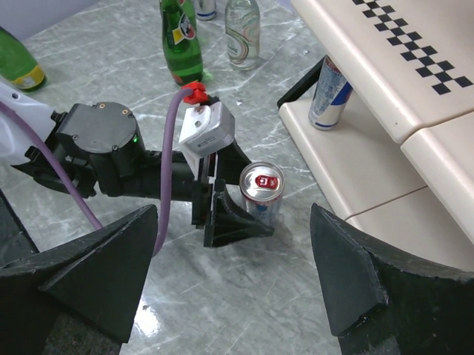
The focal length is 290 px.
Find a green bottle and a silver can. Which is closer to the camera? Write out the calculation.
Green bottle: at (181, 49), depth ≈ 50.4 cm
Silver can: at (206, 14), depth ≈ 67.9 cm
Compare the depths: 50.4 < 67.9
Answer: green bottle
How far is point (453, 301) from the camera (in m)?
0.048
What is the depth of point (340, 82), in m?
0.398
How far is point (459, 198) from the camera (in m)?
0.219
